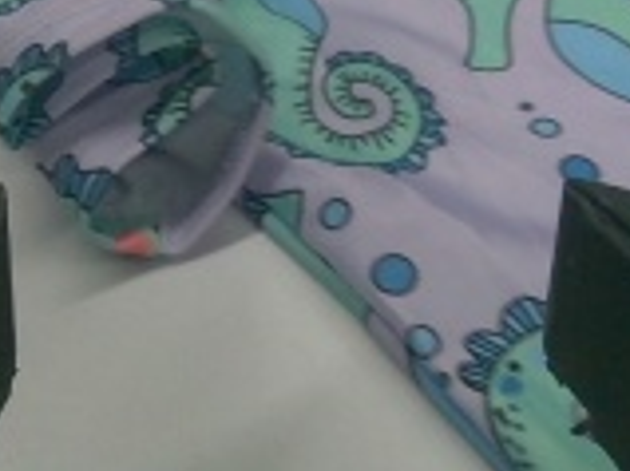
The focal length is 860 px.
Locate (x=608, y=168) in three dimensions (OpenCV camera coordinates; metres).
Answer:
(0.058, -0.014, 0.182)

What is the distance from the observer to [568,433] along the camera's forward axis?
0.479ft

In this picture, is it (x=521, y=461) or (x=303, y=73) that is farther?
(x=303, y=73)

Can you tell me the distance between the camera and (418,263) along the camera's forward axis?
0.532ft

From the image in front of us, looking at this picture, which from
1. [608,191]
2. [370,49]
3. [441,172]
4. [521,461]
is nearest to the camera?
[608,191]

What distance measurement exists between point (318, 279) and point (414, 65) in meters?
0.062

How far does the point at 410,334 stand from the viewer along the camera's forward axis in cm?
15.5

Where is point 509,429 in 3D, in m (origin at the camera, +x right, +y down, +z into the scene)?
(0.030, 0.031, 0.146)

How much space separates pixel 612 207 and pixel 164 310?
3.53 inches

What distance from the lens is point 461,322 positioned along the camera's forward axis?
0.156m

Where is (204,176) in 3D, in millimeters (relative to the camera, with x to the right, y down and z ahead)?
(-22, -12, 168)

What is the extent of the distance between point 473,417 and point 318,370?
27 mm

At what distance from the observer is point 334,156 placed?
18.0 centimetres

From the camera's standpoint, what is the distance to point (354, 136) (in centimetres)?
18.4

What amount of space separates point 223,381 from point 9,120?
0.062 metres

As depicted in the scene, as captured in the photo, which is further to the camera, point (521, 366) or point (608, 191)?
point (521, 366)

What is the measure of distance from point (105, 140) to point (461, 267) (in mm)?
70

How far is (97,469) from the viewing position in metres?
0.143

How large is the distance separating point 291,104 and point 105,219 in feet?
0.166

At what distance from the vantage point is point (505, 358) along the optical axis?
15.4 cm

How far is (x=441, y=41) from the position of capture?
0.205 m

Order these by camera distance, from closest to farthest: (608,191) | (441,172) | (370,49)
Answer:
1. (608,191)
2. (441,172)
3. (370,49)

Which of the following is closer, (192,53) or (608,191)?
(608,191)
